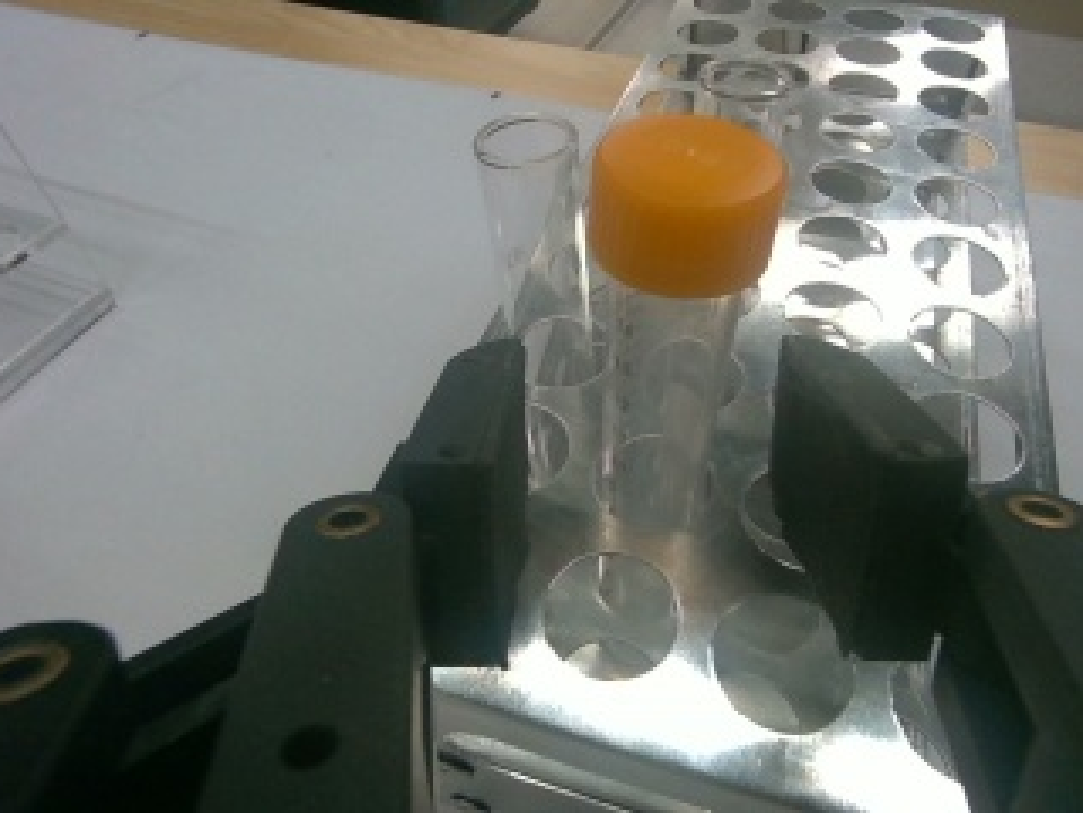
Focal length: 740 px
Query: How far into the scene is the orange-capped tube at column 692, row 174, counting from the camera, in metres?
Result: About 0.075 metres from the camera.
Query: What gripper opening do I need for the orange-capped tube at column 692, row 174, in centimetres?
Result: About 2.0 centimetres, judging by the image.
